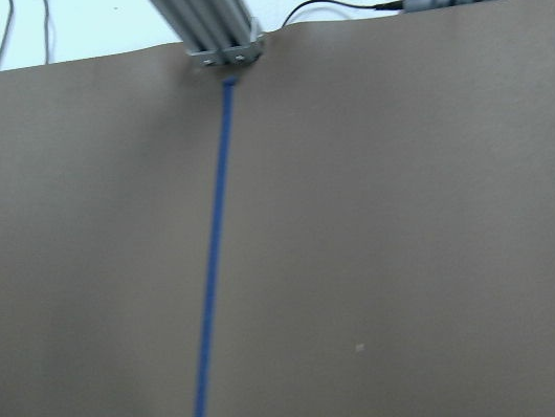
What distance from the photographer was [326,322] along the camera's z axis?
408 mm

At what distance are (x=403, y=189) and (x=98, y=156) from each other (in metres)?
0.325

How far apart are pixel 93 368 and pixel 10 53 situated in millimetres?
531

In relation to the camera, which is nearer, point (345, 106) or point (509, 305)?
point (509, 305)

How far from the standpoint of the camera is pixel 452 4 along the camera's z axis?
1.422 feet

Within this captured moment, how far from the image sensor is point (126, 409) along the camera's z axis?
1.489 feet

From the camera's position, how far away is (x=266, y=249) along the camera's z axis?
44.0 centimetres

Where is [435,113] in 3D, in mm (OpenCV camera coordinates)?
(135, -81, 414)

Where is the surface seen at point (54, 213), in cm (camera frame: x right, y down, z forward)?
(-24.3, 0.5, 53.1)

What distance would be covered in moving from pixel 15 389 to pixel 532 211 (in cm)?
52.1

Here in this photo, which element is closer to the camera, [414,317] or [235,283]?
[414,317]

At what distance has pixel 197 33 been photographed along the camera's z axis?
0.453 m

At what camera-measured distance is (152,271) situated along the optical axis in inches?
18.73

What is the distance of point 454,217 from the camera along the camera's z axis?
39.2 cm

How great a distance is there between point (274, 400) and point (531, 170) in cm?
28.2

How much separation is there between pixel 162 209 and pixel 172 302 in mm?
94

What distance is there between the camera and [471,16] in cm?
42.0

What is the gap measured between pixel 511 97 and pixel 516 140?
37 millimetres

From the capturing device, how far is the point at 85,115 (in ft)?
1.787

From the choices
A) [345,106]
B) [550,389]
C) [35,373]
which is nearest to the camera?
[550,389]

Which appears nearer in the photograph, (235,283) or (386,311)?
(386,311)

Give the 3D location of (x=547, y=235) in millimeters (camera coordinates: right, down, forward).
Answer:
(207, 20, 367)

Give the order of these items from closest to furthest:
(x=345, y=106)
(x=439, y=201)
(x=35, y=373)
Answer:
(x=439, y=201)
(x=345, y=106)
(x=35, y=373)
